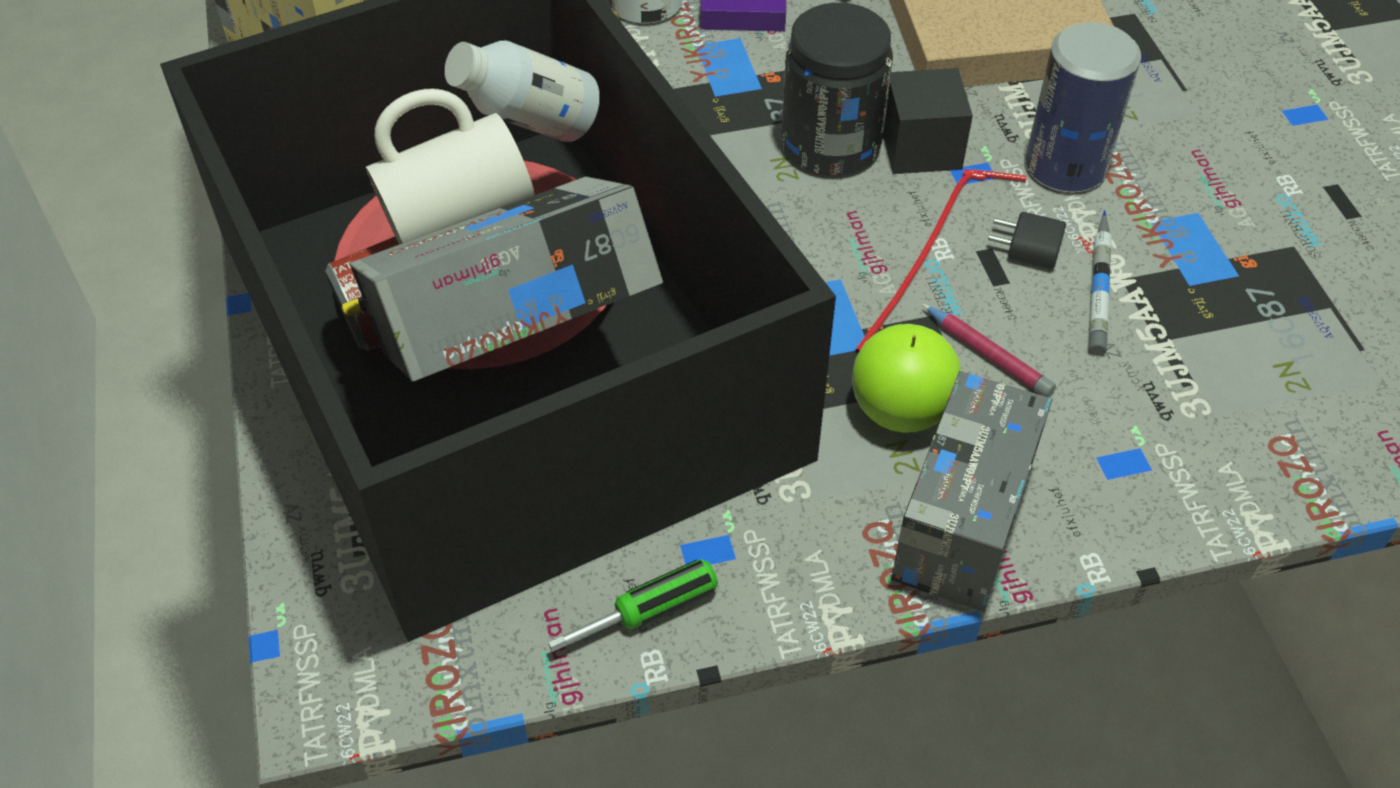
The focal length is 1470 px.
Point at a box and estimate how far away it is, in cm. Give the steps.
Position in the image: (970, 490)
Edges: (934, 594), (1002, 384)
Size in pixels = sqrt((1002 - 934)^2 + (594 - 384)^2) = 221 px
Actual size ≈ 14.3 cm
Depth = focal length * actual size / size in pixels = 1470 * 14.3 / 221 = 95.1 cm
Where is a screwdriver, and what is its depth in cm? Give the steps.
Position in the image: (651, 600)
Edges: (549, 647), (714, 571)
Size in pixels = sqrt((714 - 549)^2 + (647 - 571)^2) = 182 px
Actual size ≈ 11.4 cm
Depth = focal length * actual size / size in pixels = 1470 * 11.4 / 182 = 92.1 cm
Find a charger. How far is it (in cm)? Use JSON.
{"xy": [1033, 239], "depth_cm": 111.4}
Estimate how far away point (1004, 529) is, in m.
0.89
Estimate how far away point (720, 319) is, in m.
1.05
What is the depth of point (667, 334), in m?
1.08
